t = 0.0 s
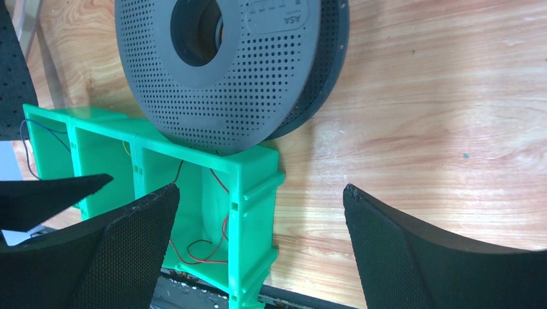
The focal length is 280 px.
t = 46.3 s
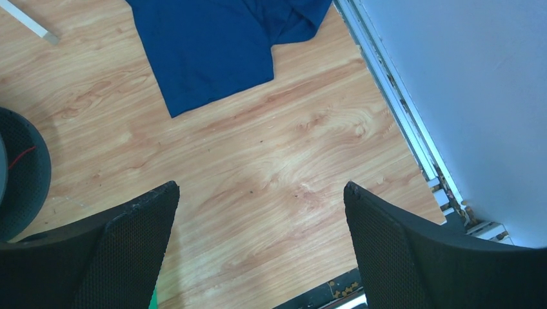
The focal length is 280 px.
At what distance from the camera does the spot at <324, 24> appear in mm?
402
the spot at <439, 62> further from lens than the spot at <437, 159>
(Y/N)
N.
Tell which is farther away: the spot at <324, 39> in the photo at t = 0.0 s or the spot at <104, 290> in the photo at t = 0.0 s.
spot at <324, 39> in the photo at t = 0.0 s
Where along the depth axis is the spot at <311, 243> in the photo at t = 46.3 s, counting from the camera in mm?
374
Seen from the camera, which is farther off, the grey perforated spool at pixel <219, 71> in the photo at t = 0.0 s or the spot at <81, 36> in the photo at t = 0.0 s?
spot at <81, 36> in the photo at t = 0.0 s
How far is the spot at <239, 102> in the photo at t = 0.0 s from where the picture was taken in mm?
201
